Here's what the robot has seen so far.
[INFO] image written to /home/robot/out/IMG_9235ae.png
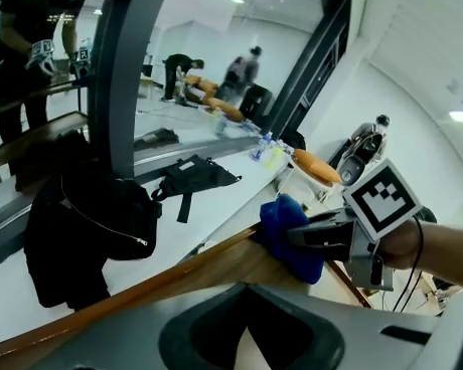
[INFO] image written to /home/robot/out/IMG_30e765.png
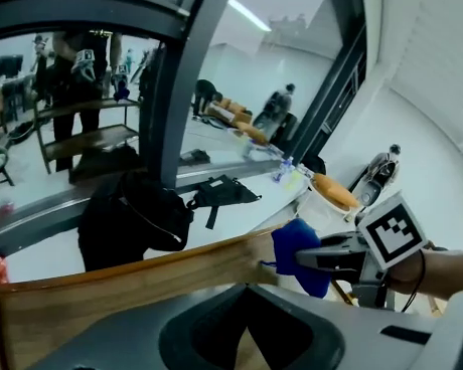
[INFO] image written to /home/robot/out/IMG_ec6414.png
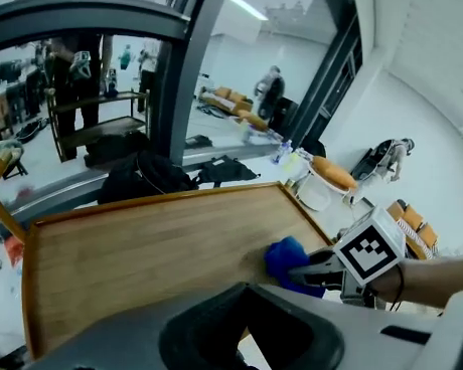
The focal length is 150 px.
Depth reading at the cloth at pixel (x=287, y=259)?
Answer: around 24.4 cm
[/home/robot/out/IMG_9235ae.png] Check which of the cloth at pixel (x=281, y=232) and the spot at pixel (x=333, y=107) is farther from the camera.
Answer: the spot at pixel (x=333, y=107)
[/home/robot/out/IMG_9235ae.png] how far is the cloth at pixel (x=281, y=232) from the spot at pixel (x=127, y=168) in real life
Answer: around 48.9 cm
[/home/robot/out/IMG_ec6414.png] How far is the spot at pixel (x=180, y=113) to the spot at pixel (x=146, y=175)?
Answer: around 28.3 cm
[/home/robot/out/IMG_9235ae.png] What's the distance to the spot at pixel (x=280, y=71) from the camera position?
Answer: around 150.0 cm
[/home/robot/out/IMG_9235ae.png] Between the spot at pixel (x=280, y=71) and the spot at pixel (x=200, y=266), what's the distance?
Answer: around 200.0 cm
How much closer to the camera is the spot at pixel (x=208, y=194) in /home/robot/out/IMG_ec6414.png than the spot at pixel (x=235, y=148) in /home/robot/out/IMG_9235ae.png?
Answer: 82.4 cm
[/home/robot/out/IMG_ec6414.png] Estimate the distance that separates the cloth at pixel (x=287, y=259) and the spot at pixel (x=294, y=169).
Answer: around 142.0 cm
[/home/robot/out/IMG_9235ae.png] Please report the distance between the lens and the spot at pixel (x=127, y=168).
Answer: around 44.9 cm
